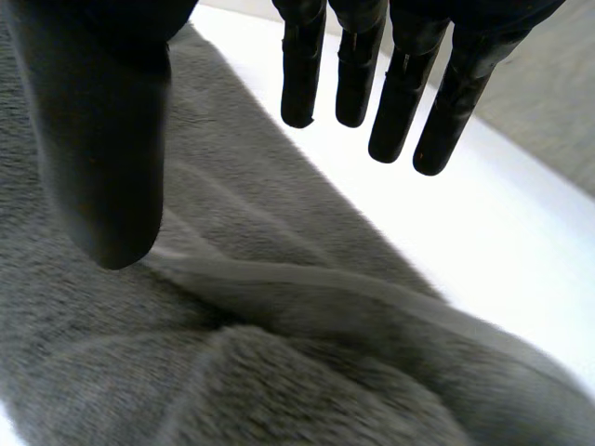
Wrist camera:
depth of the spot at [524, 55]
A) 59.7 centimeters
B) 129.2 centimeters
=> A
Straight-line distance, the spot at [579, 188] to the spot at [588, 266]?
A) 11.3 centimeters
B) 20.6 centimeters
C) 6.2 centimeters
=> B
How much distance lies between the spot at [478, 116] and the spot at [549, 232], point to point?
A) 30.8 centimeters
B) 20.1 centimeters
C) 8.5 centimeters
D) 13.0 centimeters
=> A
dist the spot at [524, 55] to the spot at [477, 127]?
A) 20.3 centimeters
B) 13.4 centimeters
=> B
Check whether the distance from the camera to the spot at [478, 116] is below 27 centimeters.
A) Yes
B) No
=> B
nearer the camera? the spot at [588, 266] or the spot at [429, 97]
A) the spot at [588, 266]
B) the spot at [429, 97]
=> A
Which is farther from the spot the photo was taken from, the spot at [549, 232] or the spot at [579, 188]?
A) the spot at [549, 232]
B) the spot at [579, 188]
=> B
Depth to the spot at [477, 127], please.
A) 14.7 centimeters
B) 62.1 centimeters
C) 23.8 centimeters
D) 38.4 centimeters
=> B
